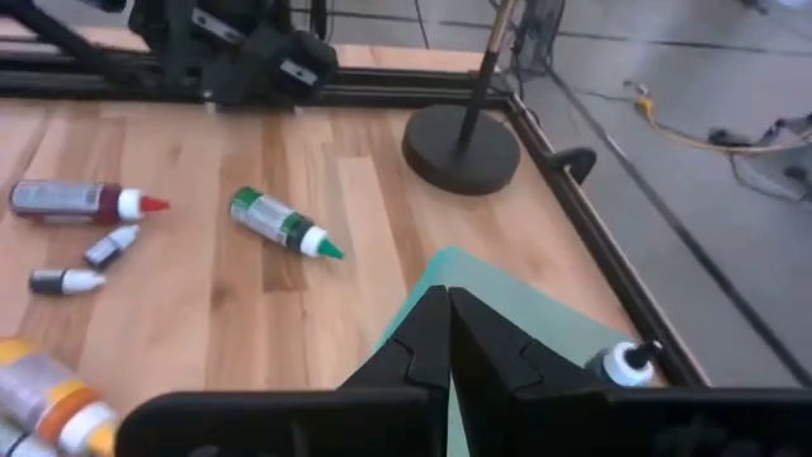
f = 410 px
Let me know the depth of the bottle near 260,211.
388 mm

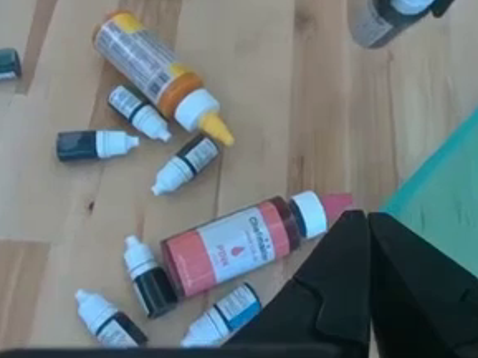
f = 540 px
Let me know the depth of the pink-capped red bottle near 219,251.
301 mm

